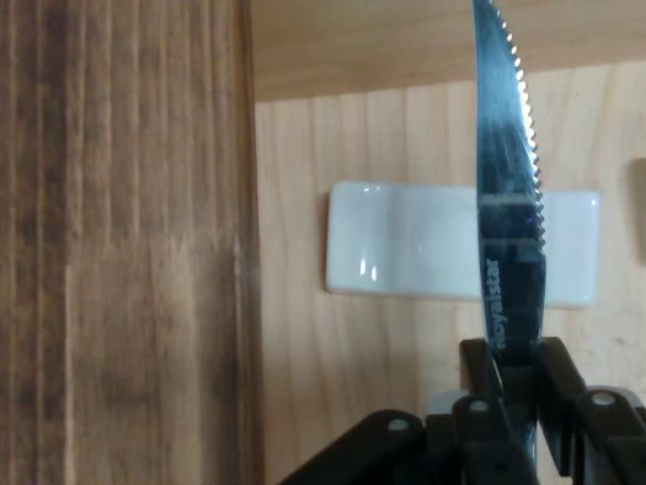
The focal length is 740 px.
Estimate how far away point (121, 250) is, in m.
0.20
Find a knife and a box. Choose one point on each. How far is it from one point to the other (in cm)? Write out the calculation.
Knife: at (508, 234), depth ~ 17.9 cm
Box: at (117, 297), depth ~ 20.2 cm
Gap across the image ~ 10.3 cm
Depth gap = 20.2 - 17.9 = 2.3 cm
Distance = sqrt(gap across the image**2 + depth gap**2) = sqrt(10.3**2 + 2.3**2) = 10.6 cm
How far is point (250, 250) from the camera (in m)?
0.21
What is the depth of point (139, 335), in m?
0.20
